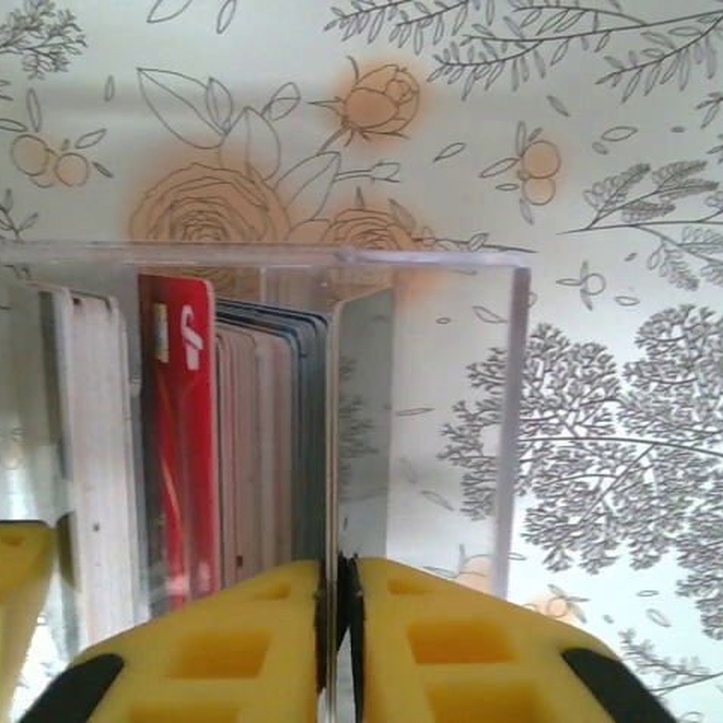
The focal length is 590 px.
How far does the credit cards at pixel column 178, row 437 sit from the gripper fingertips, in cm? 3.7cm
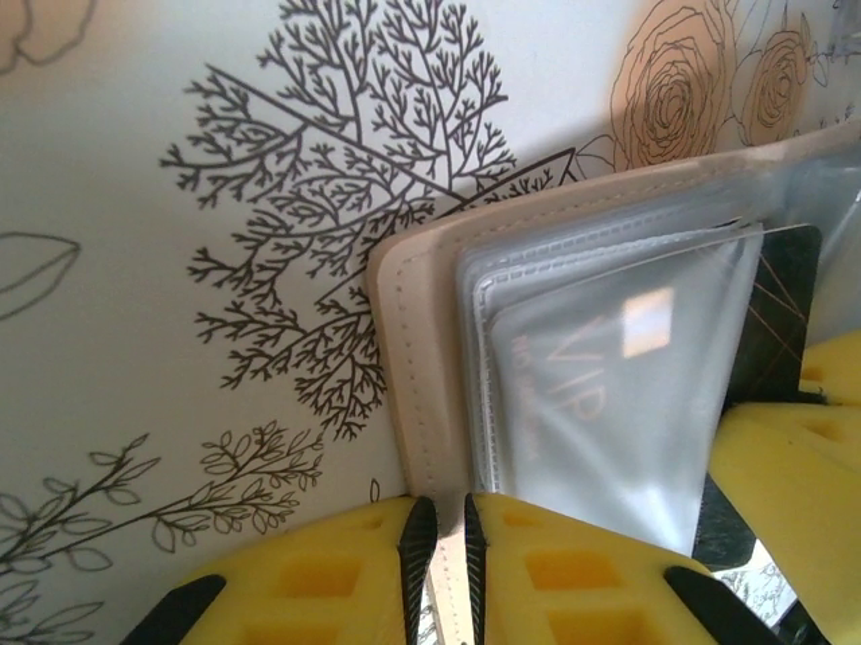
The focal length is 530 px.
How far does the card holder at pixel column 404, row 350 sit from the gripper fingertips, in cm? 3.6cm
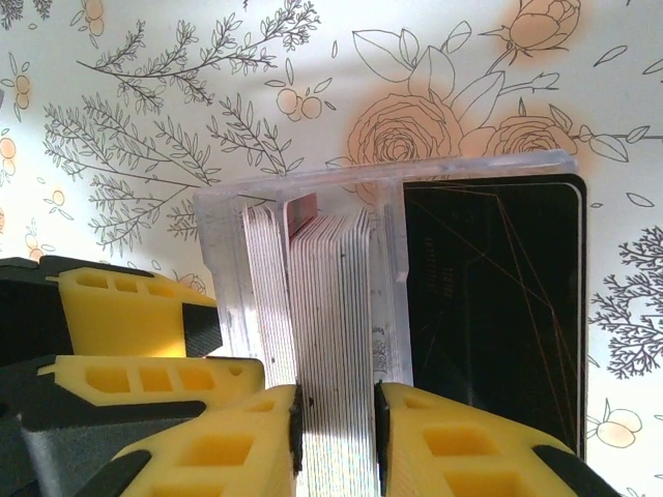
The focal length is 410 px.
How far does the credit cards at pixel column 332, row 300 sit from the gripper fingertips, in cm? 2.5cm
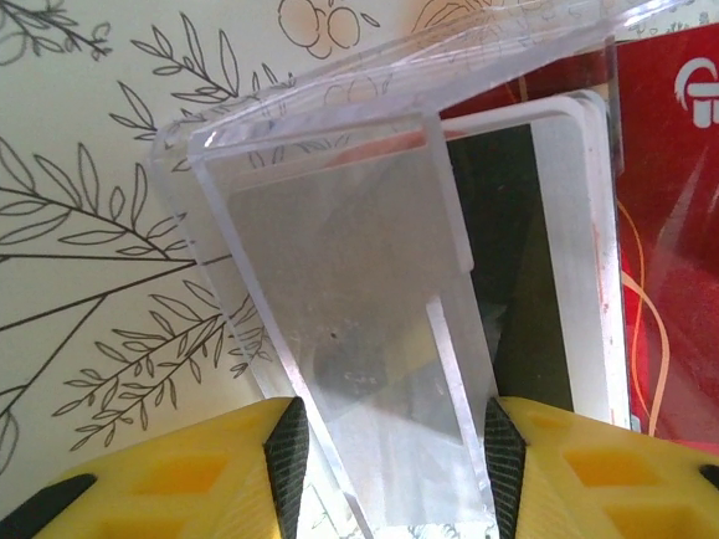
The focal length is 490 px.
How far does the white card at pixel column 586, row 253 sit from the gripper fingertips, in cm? 4.9cm
